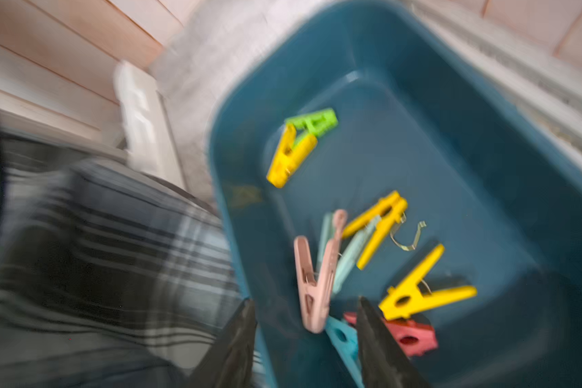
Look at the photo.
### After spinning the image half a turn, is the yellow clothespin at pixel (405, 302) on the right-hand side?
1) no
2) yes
1

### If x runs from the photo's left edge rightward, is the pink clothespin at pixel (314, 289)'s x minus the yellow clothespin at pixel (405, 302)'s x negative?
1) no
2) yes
2

